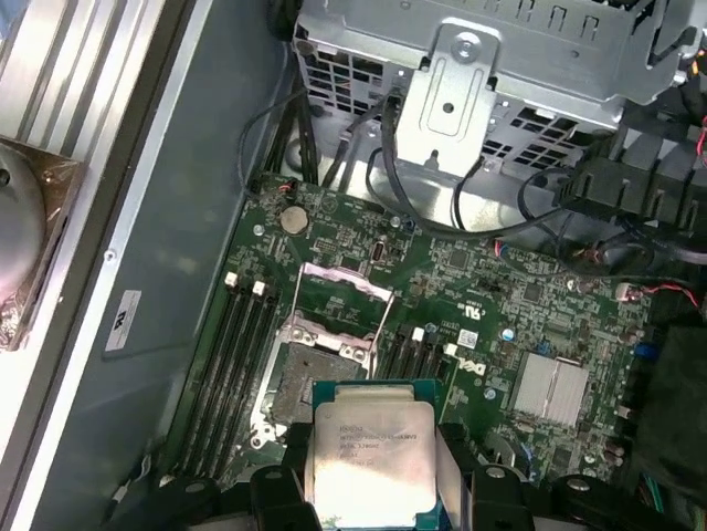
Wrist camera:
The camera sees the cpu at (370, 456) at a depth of 154 mm.
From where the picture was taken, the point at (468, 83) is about 245 mm away.
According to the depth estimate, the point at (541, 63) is 245 mm from the camera.
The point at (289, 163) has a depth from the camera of 343 mm.
